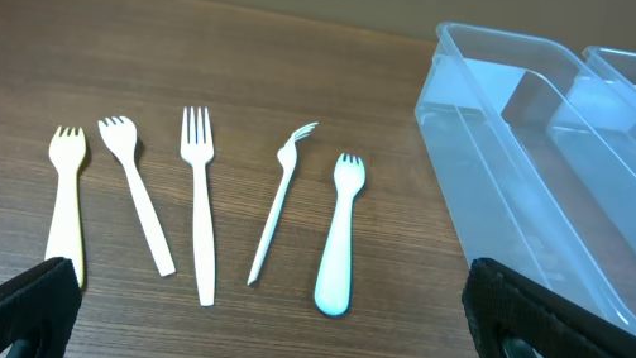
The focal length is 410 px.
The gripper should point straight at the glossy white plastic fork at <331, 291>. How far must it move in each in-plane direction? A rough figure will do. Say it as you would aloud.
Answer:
four centimetres to the right / thirteen centimetres down
